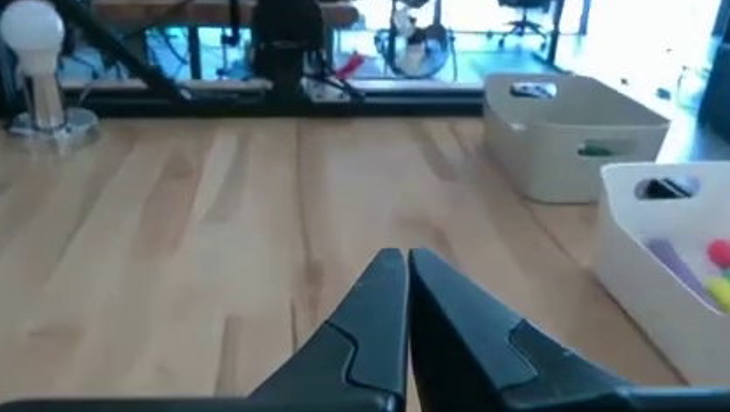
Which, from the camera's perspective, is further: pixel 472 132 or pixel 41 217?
pixel 472 132

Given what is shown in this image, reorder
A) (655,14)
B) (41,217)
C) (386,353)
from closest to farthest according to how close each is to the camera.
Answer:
(386,353)
(41,217)
(655,14)

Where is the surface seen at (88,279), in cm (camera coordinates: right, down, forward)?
(-19.9, 5.2, 41.3)

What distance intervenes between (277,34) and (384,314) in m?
0.68

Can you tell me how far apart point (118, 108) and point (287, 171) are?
276mm

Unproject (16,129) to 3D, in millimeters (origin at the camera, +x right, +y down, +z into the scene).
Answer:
(-382, -84, 619)

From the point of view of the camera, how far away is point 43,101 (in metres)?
0.62

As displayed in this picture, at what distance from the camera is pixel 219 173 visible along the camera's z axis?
1.920 feet

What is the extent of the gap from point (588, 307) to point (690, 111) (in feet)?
12.52

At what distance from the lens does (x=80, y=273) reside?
16.49 inches

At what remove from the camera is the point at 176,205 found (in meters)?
0.52

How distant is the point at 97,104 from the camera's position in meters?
0.71

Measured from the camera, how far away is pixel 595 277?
44.5cm

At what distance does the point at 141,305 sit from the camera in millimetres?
391

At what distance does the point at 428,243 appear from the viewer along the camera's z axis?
18.93 inches

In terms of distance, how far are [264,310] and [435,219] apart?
192 millimetres

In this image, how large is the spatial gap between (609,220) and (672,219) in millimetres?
87

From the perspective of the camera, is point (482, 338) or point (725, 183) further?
point (725, 183)

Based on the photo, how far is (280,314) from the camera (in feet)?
1.28

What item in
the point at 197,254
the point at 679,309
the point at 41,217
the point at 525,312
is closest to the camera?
the point at 679,309

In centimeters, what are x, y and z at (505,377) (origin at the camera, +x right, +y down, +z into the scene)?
(1.5, 1.8, 6.3)

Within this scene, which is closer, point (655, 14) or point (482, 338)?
point (482, 338)

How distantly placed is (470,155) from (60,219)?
42.4 centimetres
